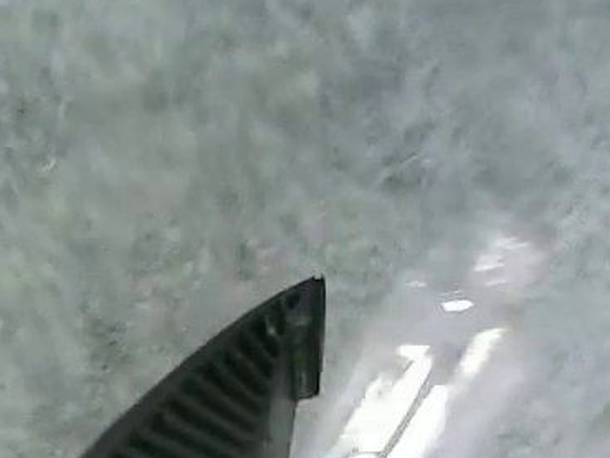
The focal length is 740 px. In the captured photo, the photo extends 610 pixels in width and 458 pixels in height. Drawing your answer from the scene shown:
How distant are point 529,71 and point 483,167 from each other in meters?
0.03

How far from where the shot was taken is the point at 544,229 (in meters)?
0.20

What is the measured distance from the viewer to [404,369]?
21.6 centimetres

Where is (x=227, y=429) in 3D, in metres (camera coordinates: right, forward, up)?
(-0.010, 0.100, -0.026)

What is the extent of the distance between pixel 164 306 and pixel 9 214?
47 millimetres

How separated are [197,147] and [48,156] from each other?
38mm

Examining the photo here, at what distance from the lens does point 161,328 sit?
217 mm

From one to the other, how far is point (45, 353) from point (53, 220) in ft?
0.13

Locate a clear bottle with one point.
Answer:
[417, 394]

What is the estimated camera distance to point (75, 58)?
0.19 m

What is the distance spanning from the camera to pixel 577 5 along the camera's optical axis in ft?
0.57

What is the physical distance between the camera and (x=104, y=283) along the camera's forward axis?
8.42 inches

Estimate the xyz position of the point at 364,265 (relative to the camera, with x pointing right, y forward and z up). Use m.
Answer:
(0.016, 0.205, -0.010)

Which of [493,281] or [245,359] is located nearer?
[245,359]

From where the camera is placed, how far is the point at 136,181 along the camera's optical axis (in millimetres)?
202

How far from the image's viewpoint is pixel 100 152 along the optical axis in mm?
200
